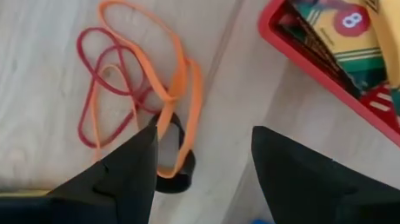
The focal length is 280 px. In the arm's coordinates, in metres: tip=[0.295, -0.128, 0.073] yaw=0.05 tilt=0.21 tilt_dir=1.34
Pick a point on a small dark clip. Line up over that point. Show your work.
Small dark clip: pixel (174, 181)
Where the gripper would land: (190, 97)
Error right in the image: about -0.011 m
Error up in the image: about -0.054 m
Image right, in the arm's axes = (cos(yaw), sin(yaw)) = (cos(0.05), sin(0.05)) = (0.999, 0.050)
Image up, in the arm's axes = (-sin(yaw), cos(yaw)) = (-0.050, 0.999)
Move = error right * image right + error up * image up = -0.011 * (0.999, 0.050) + (-0.054) * (-0.050, 0.999) = (-0.008, -0.054) m
Goal = tip + move = (0.295, -0.128) + (-0.008, -0.054) = (0.287, -0.182) m
Distance to move = sqrt((-0.008)^2 + (-0.054)^2) = 0.055 m
Lined up before the move (within 0.02 m)? 0.055 >= 0.02, so no
